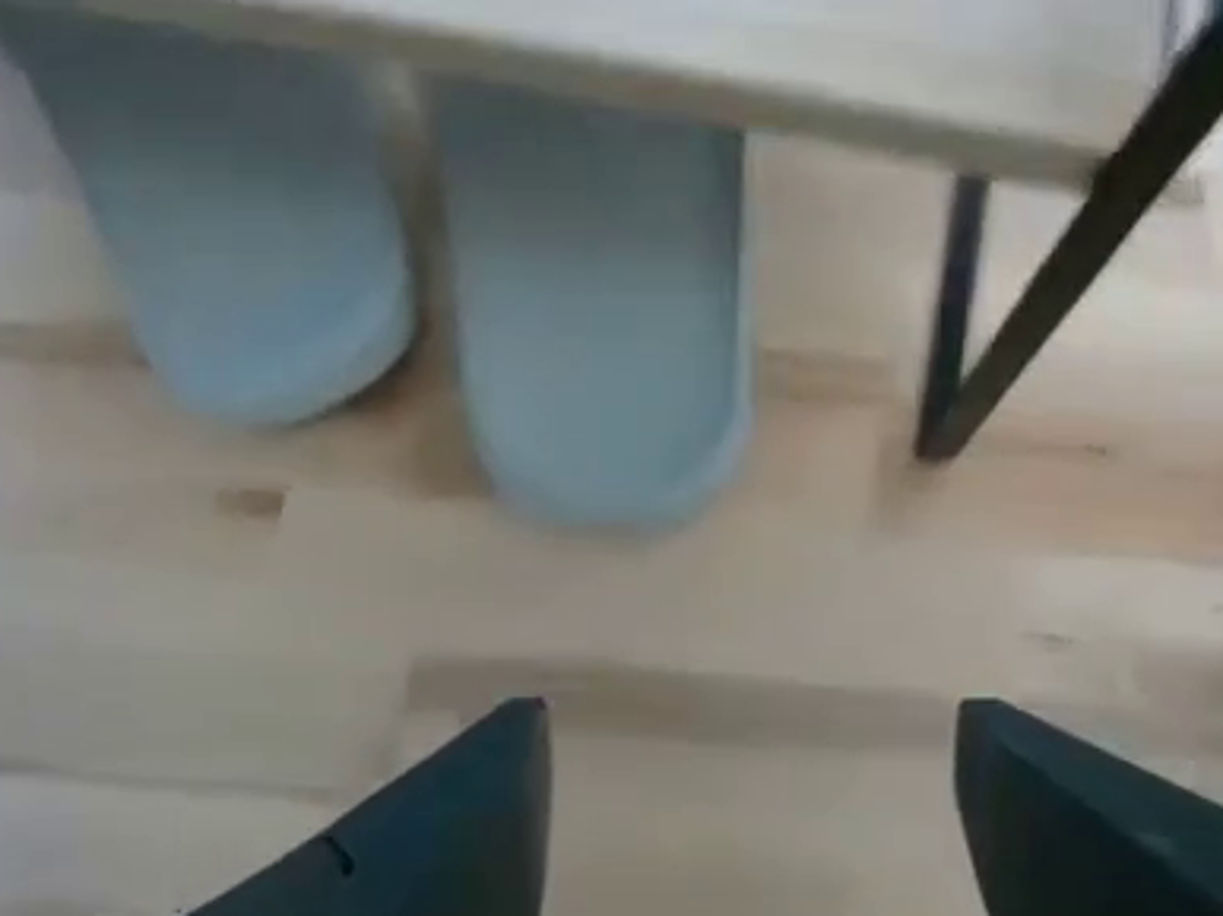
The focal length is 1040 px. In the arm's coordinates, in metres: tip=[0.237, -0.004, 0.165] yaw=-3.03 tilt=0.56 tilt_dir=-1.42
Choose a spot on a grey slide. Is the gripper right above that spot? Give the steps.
Grey slide: pixel (220, 131)
Spot straight below the gripper: (736, 765)
Error right in the picture ≈ -0.149 m
Error up in the picture ≈ 0.177 m
Picture right, in the arm's axes = (cos(yaw), sin(yaw)) = (cos(-3.03), sin(-3.03)) = (-0.994, -0.111)
Picture up, in the arm's axes = (-sin(yaw), cos(yaw)) = (0.111, -0.994)
Move = error right × picture right + error up × picture up = -0.149 × (-0.994, -0.111) + 0.177 × (0.111, -0.994) = (0.168, -0.159) m
Goal = tip + move = (0.237, -0.004) + (0.168, -0.159) = (0.405, -0.163) m
Length of the move = √(0.168² + (-0.159)²) = 0.231 m
Lined up (within 0.02 m)? 0.231 ≥ 0.02, so no
